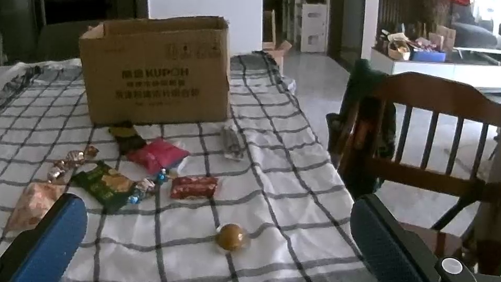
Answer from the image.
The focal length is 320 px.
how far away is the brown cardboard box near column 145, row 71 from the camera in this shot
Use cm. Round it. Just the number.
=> 47
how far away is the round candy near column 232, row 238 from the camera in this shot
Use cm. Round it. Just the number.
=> 27
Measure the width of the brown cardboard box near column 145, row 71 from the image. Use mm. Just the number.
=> 226
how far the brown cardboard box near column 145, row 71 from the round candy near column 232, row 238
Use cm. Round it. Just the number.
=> 29
